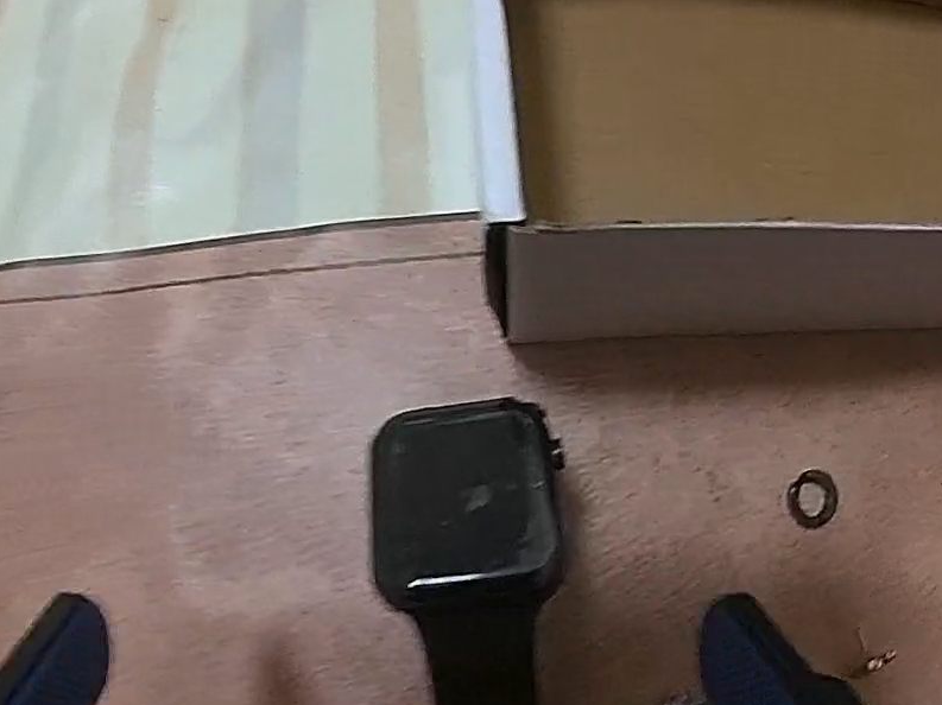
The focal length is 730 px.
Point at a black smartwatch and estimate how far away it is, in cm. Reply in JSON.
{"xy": [469, 532], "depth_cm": 12.2}
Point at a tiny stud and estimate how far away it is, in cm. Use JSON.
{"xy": [871, 662], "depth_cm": 14.4}
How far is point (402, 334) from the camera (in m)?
0.179
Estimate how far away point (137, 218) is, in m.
0.197
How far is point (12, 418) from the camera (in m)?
0.190
